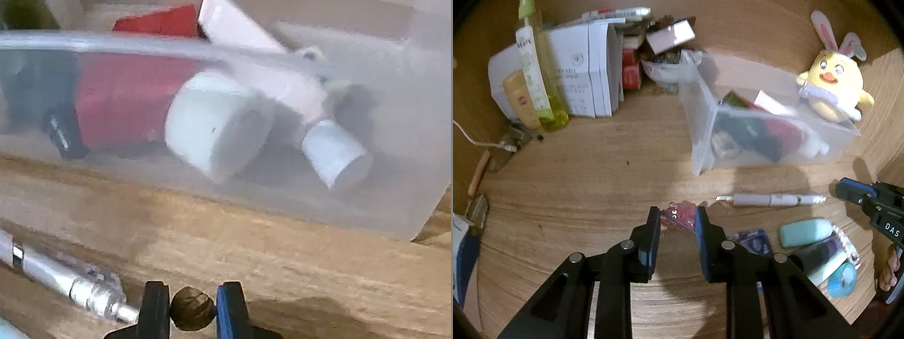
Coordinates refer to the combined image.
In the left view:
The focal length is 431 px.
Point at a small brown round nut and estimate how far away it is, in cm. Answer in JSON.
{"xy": [192, 308], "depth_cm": 12.3}
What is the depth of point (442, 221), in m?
0.155
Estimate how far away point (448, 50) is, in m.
0.142
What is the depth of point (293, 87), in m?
0.115
